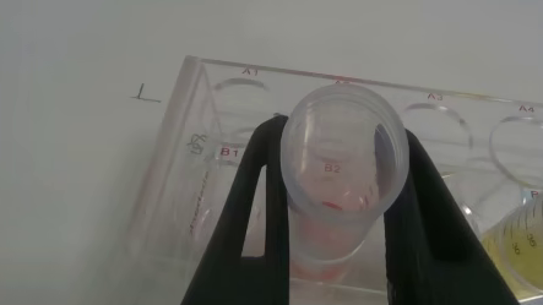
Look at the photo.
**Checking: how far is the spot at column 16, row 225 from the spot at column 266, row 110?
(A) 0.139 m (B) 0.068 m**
(A) 0.139 m

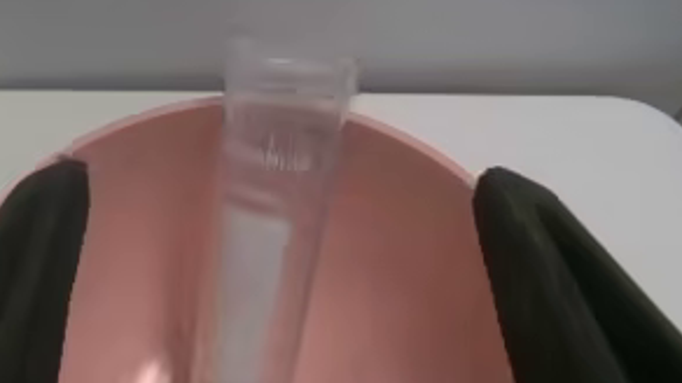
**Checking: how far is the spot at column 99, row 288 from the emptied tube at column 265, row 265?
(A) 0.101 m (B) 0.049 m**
(B) 0.049 m

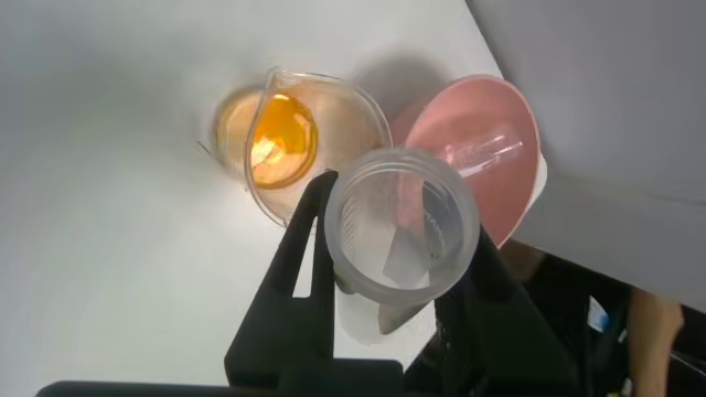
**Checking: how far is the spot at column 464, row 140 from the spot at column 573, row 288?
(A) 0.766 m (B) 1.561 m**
(A) 0.766 m

